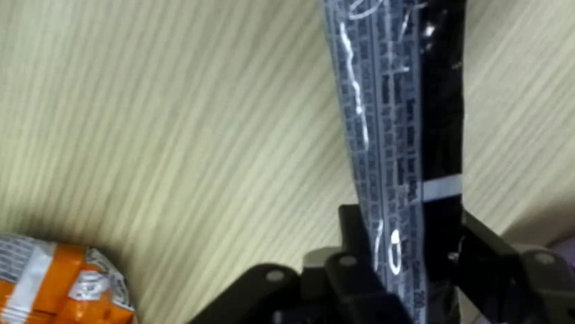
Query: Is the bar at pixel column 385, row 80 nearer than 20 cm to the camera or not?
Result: Yes
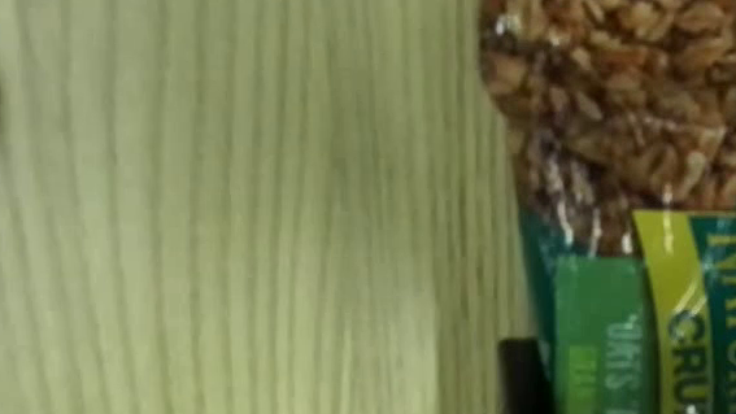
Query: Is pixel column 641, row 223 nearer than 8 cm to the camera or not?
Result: No
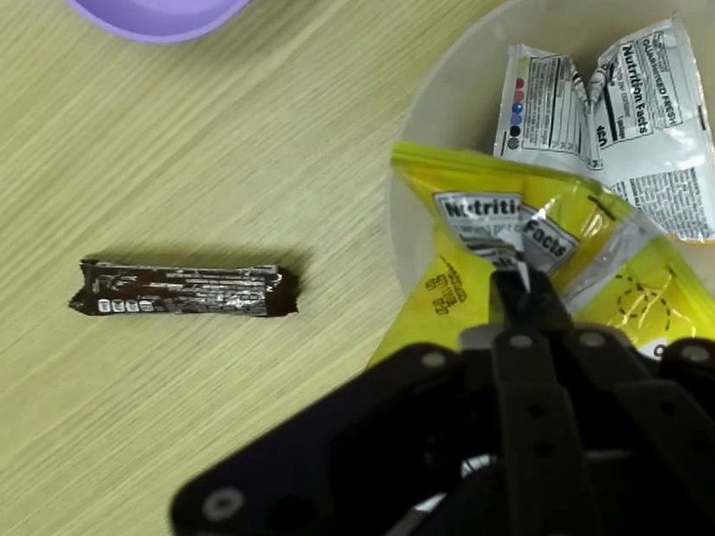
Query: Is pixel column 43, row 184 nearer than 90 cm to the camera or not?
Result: Yes
